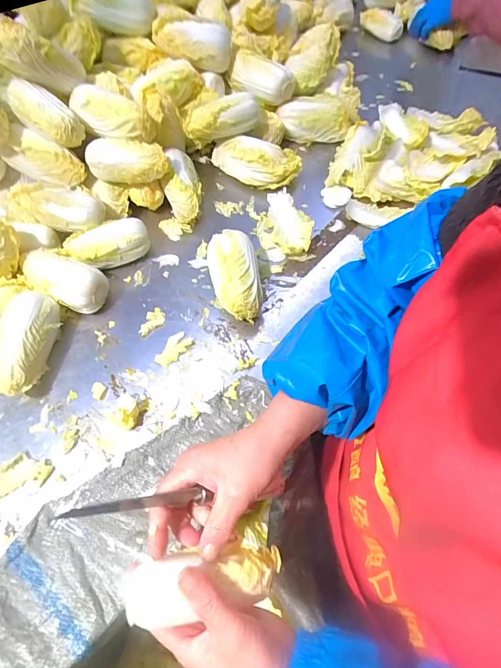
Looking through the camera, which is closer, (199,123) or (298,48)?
(199,123)

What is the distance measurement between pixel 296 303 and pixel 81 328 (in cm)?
33.8

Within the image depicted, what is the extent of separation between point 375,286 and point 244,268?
26.3 centimetres

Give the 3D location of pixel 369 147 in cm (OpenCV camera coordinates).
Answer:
(20.3, -31.8, 65.5)

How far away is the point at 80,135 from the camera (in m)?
0.603

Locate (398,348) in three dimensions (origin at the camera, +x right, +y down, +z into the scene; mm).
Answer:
(111, 11, 285)

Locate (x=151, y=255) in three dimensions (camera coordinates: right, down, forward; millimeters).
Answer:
(-171, -136, 659)

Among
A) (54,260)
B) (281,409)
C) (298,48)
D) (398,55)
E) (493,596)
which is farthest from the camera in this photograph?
(398,55)

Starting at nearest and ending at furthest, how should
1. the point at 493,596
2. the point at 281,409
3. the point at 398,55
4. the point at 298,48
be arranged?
the point at 493,596, the point at 281,409, the point at 298,48, the point at 398,55

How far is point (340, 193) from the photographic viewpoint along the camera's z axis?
0.676 meters

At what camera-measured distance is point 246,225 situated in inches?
26.40

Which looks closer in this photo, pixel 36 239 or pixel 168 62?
pixel 36 239

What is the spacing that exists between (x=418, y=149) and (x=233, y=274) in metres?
0.443

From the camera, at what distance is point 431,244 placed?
0.294m

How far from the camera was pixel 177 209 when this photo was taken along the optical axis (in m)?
0.659

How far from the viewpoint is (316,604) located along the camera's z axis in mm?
455

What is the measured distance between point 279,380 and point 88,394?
0.331 meters

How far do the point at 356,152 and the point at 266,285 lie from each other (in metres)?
0.283

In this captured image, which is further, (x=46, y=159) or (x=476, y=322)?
(x=46, y=159)

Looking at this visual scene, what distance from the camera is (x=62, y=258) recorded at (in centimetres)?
57.7

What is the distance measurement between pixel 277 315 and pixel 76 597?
0.437m

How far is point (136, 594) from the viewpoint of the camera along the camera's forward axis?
0.952ft

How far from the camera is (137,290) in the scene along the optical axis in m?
0.624
